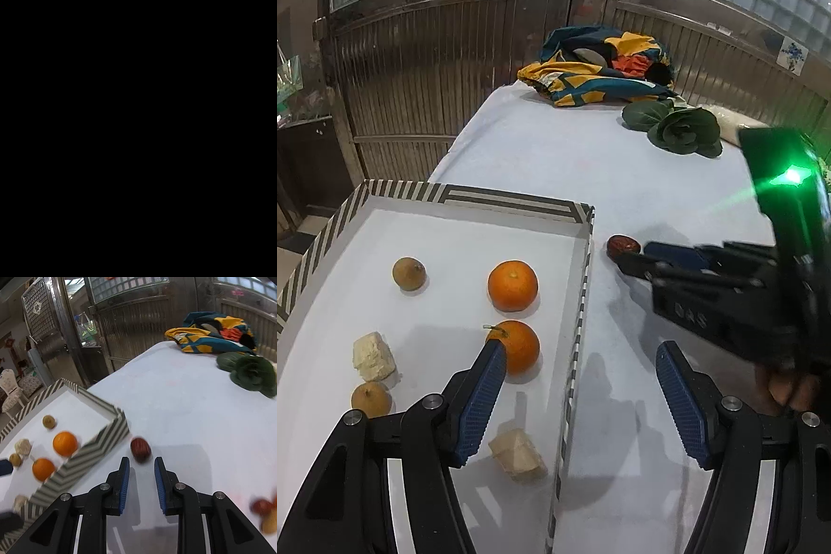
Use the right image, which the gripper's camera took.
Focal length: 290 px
Tell me if the spot at (339, 193) is beyond 300cm from the camera. Return a boolean.
Answer:
false
If you measured straight from the dark leafy green vegetable at (683, 131) to the white-covered table at (537, 158) with a ruler, what would you get, in cm? Number only.
Answer:
24.4
What's the z-distance of the white-covered table at (537, 158) from the camera, in cm? Number only.
Answer:
32.4
I'd like the distance from the camera to the dark leafy green vegetable at (683, 131). (in cm) Number only.
Answer:
38.1
From the camera, how far is the spot at (614, 264), in cm? Number only.
Answer:
23.4
Which is the closer of the two, the spot at (747, 227) or the spot at (532, 456)?
Answer:
spot at (532, 456)
Is the spot at (719, 350) nearer than 9cm to the camera or not? Return a boolean.
Answer:
false
